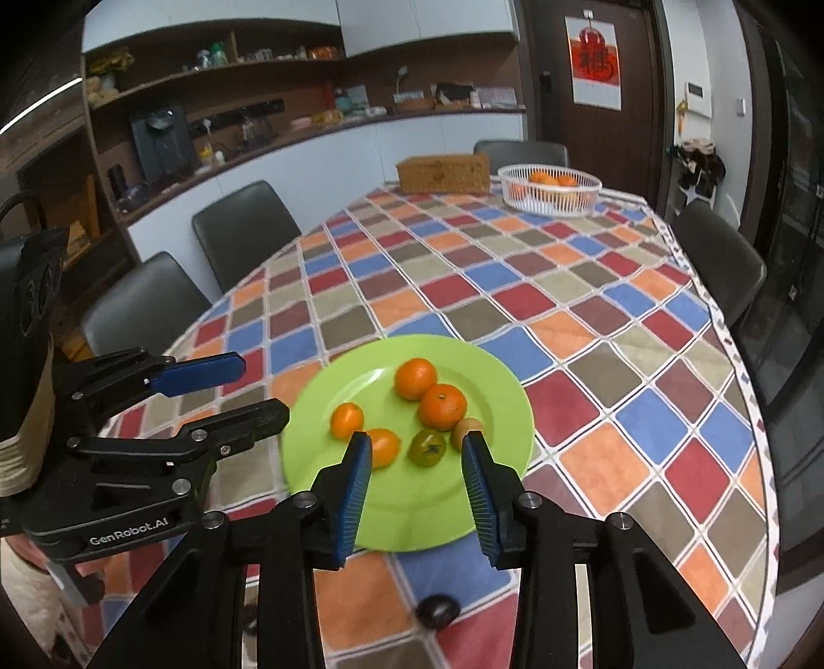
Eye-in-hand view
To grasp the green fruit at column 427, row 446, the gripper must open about 2.7 centimetres.
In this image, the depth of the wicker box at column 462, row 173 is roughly 74.7 centimetres.
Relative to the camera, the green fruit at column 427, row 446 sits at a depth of 23.8 centimetres.
